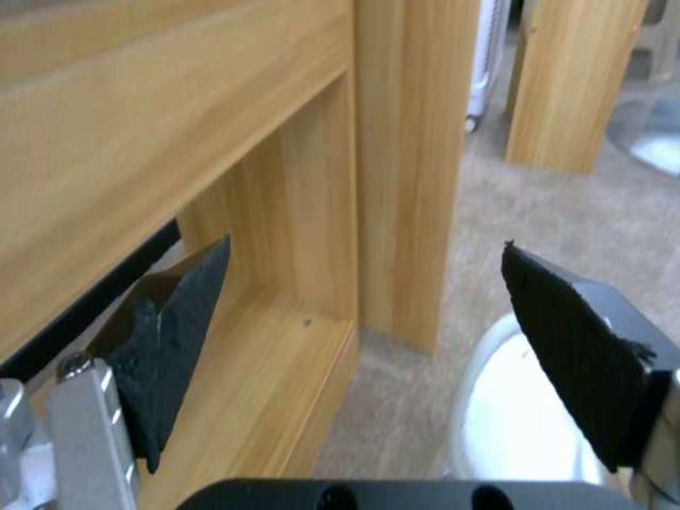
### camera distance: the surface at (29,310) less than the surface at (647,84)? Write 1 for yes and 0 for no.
1

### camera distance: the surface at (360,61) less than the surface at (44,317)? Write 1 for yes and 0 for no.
0

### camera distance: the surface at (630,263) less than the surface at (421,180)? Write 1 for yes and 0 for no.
0

